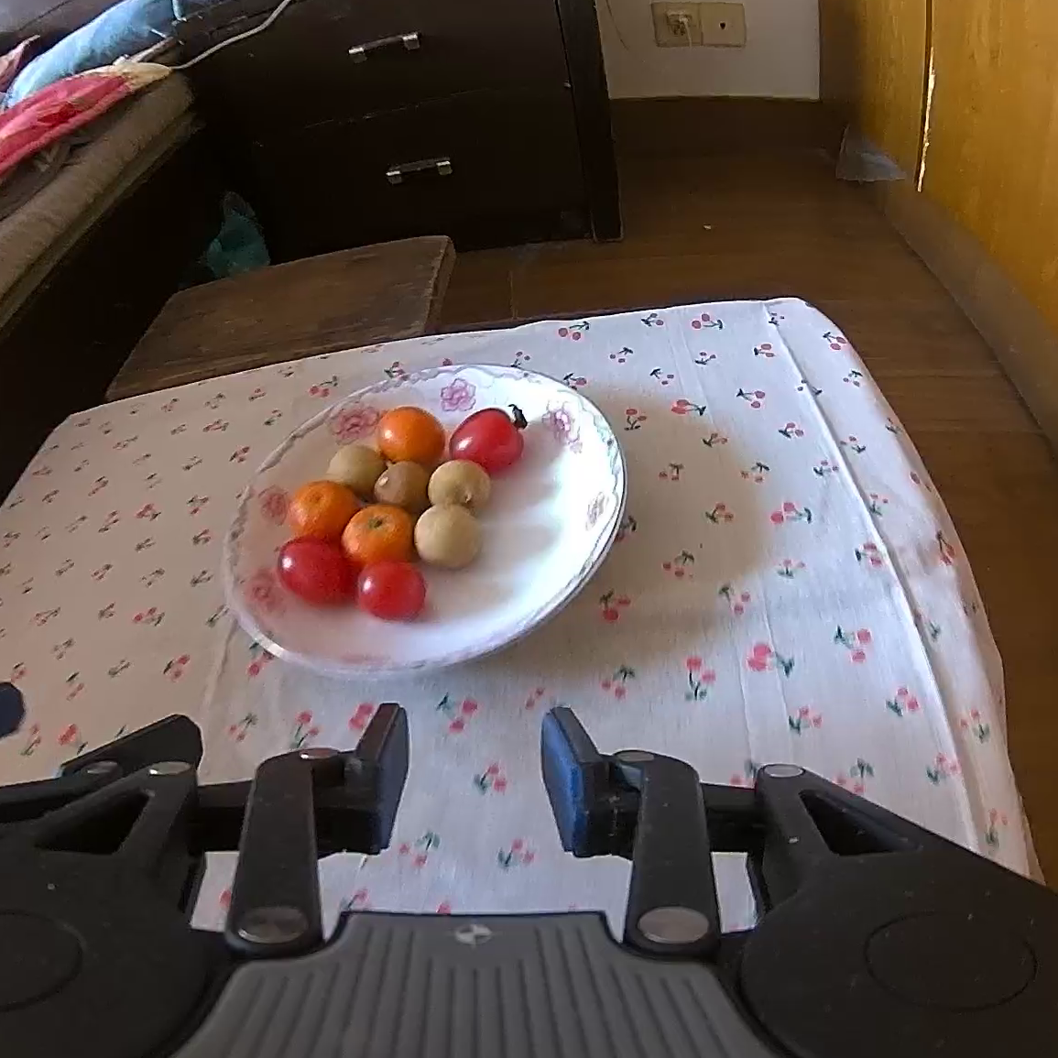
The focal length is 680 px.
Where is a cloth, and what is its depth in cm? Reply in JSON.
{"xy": [783, 604], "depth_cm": 25.9}
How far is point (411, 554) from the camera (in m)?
0.303
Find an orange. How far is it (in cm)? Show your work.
Pixel: (381, 533)
Endpoints: (343, 534), (411, 534)
Size in the image = 411 − 343 = 68 px
Actual size ≈ 3.1 cm
Distance = focal length × actual size / size in the image = 680 × 3.1 / 68 = 31.0 cm
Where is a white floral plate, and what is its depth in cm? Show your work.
Pixel: (554, 512)
Endpoints: (225, 577), (623, 466)
Size in the image = √((623 − 225)² + (577 − 466)²) = 413 px
Actual size ≈ 18.2 cm
Distance = focal length × actual size / size in the image = 680 × 18.2 / 413 = 30.0 cm
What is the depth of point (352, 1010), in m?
0.046
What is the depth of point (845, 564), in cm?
26.1
